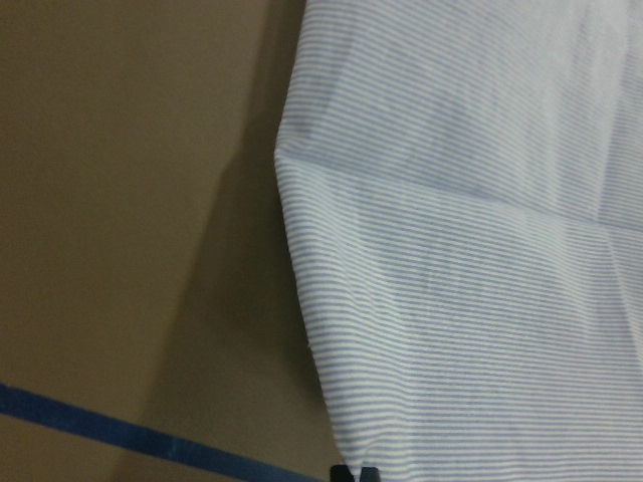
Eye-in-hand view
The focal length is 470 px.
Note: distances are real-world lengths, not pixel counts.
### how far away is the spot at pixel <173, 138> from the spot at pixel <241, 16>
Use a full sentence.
The straight-line distance between the spot at pixel <241, 16> and the spot at pixel <173, 138> is 57 millimeters.

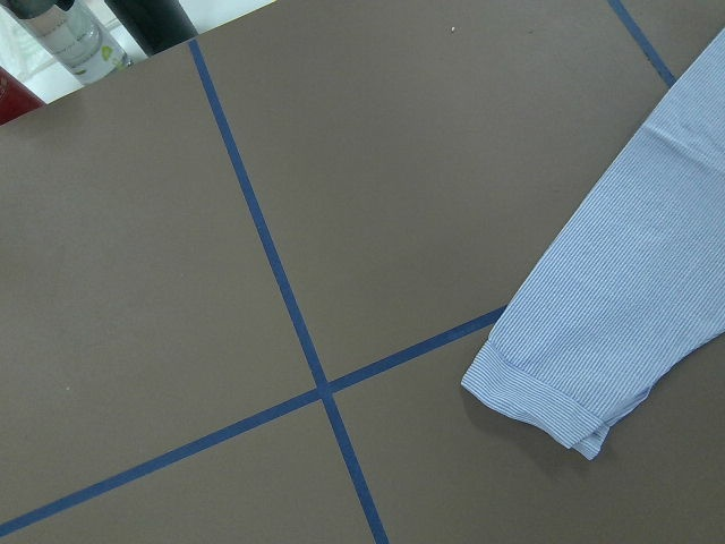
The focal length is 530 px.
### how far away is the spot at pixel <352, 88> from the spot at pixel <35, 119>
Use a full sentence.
The straight-line distance between the spot at pixel <35, 119> and the spot at pixel <352, 88> is 345 millimeters.

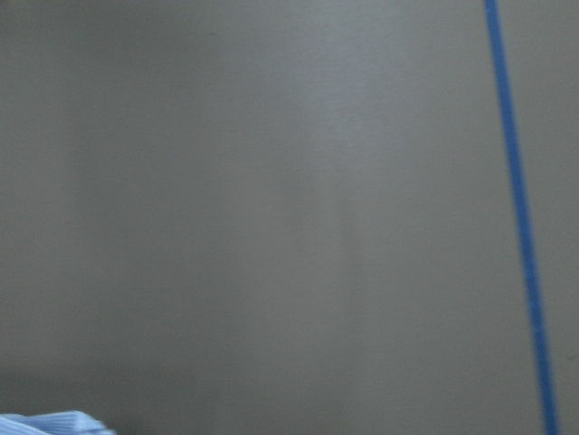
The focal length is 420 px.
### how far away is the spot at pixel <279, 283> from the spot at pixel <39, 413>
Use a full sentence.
The straight-line distance between the spot at pixel <39, 413> and the spot at pixel <279, 283> is 185 millimeters.

